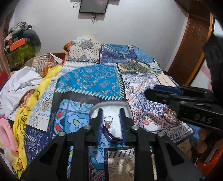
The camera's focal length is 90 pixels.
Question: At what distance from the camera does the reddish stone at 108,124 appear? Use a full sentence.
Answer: The camera depth at the reddish stone at 108,124 is 16.6 cm.

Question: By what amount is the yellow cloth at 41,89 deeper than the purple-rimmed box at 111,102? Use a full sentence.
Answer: The yellow cloth at 41,89 is farther from the camera than the purple-rimmed box at 111,102 by 6.1 cm.

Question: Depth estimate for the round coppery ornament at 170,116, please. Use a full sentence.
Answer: The range from the camera to the round coppery ornament at 170,116 is 19.1 cm.

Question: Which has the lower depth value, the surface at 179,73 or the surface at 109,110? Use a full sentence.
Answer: Of the surface at 179,73 and the surface at 109,110, the lower depth value goes to the surface at 109,110.

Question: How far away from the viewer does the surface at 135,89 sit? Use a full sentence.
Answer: The estimated depth of the surface at 135,89 from the camera is 31.0 cm.

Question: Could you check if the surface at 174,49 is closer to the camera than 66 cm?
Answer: no

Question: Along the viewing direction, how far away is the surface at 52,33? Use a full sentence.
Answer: The image puts the surface at 52,33 at a depth of 91.6 cm.

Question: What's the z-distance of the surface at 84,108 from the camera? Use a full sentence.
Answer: The surface at 84,108 lies at roughly 21.0 cm from the camera.

